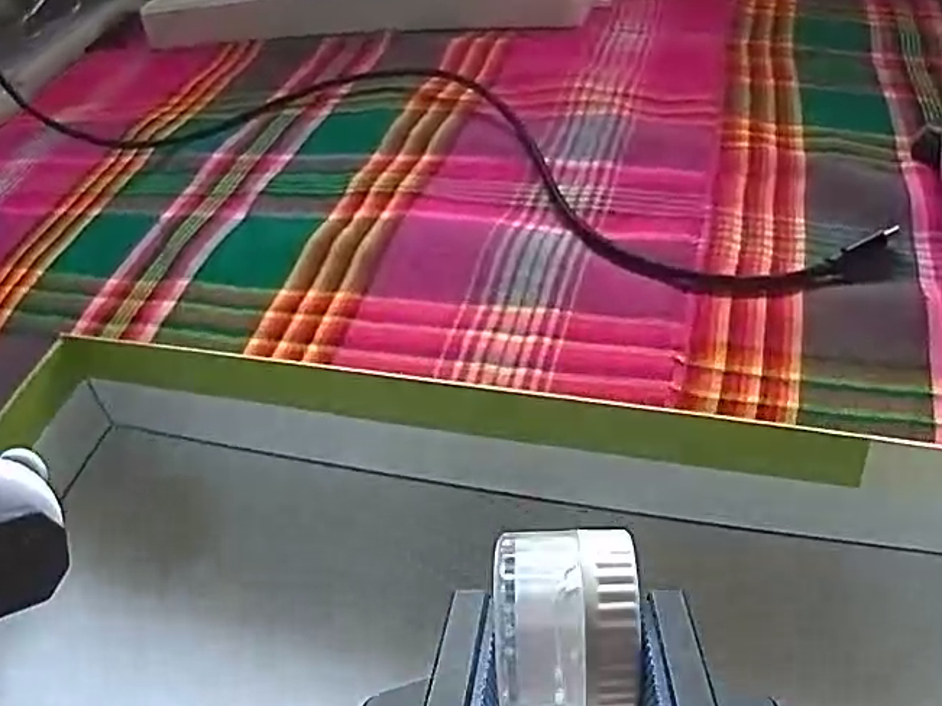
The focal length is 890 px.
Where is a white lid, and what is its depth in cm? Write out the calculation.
Position in the image: (566, 628)
Edge pixels: (488, 632), (643, 625)
Span in the image = √((643 − 488)² + (632 − 625)²) = 155 px
Physical span ≈ 1.9 cm
Depth = focal length × physical span / span in the image = 890 × 1.9 / 155 = 10.9 cm
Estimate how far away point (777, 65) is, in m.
0.353
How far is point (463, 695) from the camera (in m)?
0.091
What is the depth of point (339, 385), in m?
0.194
